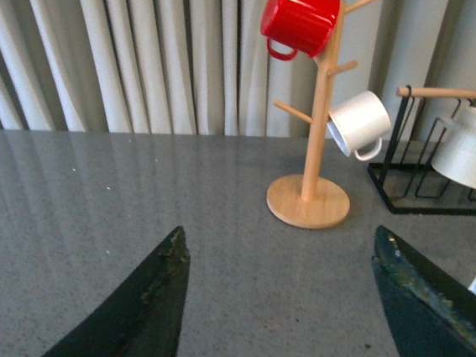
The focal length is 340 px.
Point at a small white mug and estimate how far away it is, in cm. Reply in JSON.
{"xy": [360, 124], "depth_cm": 43.9}
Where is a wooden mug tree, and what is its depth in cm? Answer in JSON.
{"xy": [311, 122], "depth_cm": 45.1}
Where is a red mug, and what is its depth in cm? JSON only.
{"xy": [301, 17], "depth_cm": 35.9}
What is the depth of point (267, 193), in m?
0.528
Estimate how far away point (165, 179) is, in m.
0.576
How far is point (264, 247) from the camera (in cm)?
44.2
